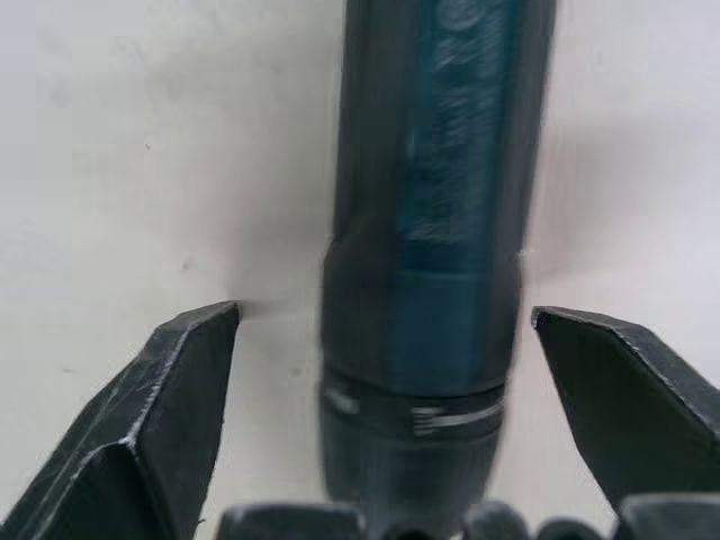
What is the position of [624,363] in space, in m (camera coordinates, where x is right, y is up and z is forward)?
(0.044, -0.016, 0.072)

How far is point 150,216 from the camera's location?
9.0 centimetres

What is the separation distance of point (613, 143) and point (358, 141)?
57 mm

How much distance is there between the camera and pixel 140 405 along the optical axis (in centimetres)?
6.1

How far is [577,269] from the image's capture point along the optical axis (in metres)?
0.10

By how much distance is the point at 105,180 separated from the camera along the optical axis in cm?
8.7

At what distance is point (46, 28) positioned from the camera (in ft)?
0.26

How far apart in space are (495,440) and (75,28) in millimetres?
111

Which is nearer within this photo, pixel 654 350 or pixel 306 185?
pixel 654 350

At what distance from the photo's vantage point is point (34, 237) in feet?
0.29

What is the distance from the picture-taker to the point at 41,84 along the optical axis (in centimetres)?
8.2

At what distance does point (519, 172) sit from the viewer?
7.3cm

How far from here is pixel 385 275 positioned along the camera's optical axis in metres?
0.07

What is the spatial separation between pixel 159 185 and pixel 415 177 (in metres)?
0.05

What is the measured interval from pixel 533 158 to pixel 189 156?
66mm

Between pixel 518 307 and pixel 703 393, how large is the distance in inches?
1.17

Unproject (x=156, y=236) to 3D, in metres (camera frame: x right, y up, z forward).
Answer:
(-0.042, 0.006, 0.091)

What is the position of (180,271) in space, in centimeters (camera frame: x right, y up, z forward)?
(-3.9, -0.1, 9.4)

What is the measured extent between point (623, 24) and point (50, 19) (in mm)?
110

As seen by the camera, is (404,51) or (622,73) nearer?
(404,51)

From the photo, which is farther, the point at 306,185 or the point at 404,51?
the point at 306,185
